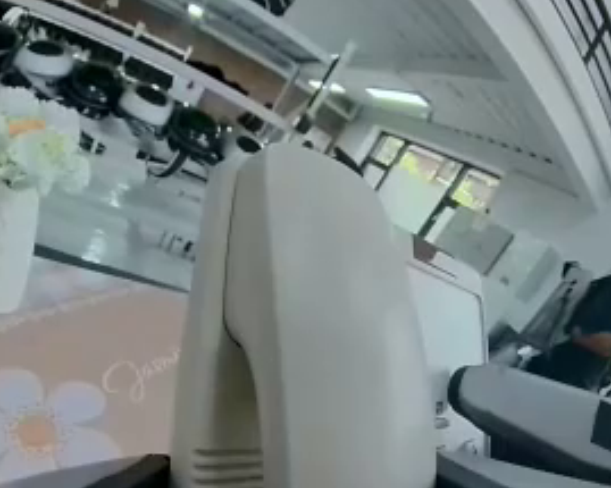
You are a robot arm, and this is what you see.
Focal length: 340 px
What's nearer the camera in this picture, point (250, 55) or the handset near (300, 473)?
The handset near (300, 473) is the nearer one.
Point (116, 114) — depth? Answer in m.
It's roughly 1.509 m from the lens.
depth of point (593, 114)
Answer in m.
2.337 m.
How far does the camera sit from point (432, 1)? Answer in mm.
Around 2307 mm.
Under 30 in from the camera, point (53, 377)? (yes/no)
Yes
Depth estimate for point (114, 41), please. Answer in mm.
Roughly 1323 mm from the viewpoint.
